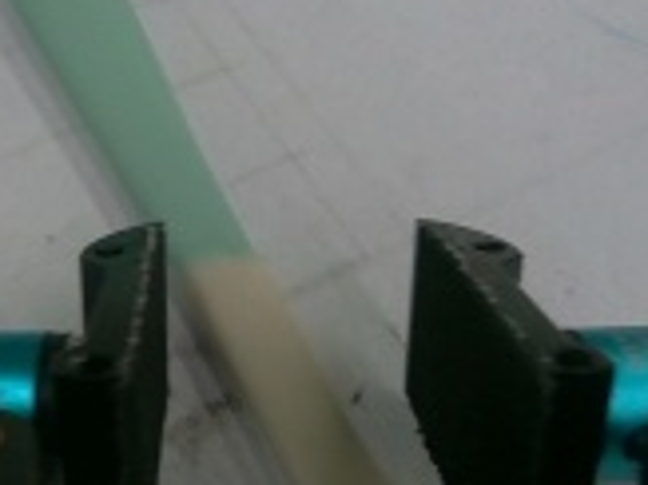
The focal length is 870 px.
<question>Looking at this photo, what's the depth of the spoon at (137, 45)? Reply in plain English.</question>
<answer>About 13.3cm.</answer>
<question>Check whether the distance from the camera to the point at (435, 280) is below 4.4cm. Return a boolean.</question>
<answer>false</answer>
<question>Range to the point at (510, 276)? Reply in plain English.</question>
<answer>It's about 8.6cm away.</answer>
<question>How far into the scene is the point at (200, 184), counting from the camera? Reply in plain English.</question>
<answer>That's 12.2cm.</answer>
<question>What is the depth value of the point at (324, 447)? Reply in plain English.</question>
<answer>10.5cm, roughly.</answer>
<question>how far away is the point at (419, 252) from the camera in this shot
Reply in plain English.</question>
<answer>Its depth is about 9.6cm.</answer>
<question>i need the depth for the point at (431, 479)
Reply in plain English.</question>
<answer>I'd say 9.7cm.</answer>
